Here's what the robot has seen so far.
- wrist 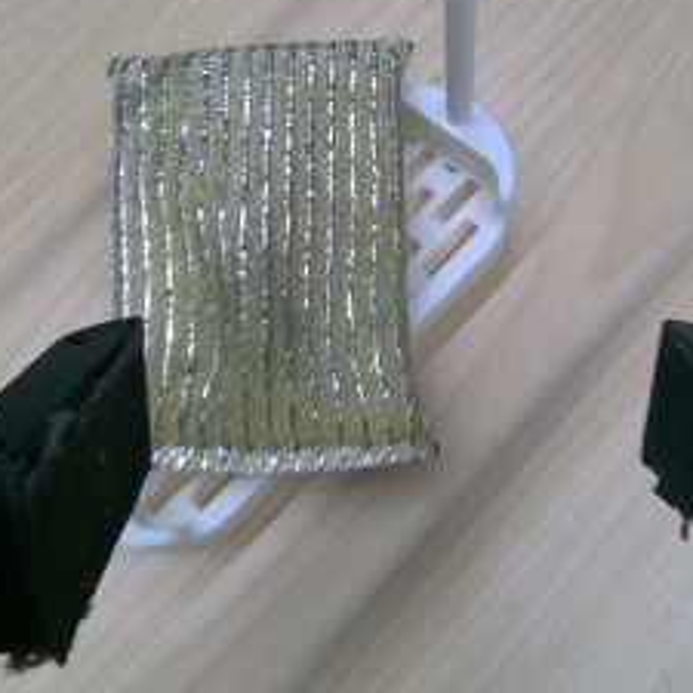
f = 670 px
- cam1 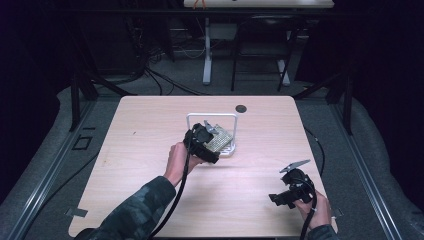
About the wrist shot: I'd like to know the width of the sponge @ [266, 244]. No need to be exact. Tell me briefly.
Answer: Something like 9 cm.
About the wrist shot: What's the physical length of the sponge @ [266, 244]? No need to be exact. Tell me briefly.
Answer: Somewhere around 13 cm.
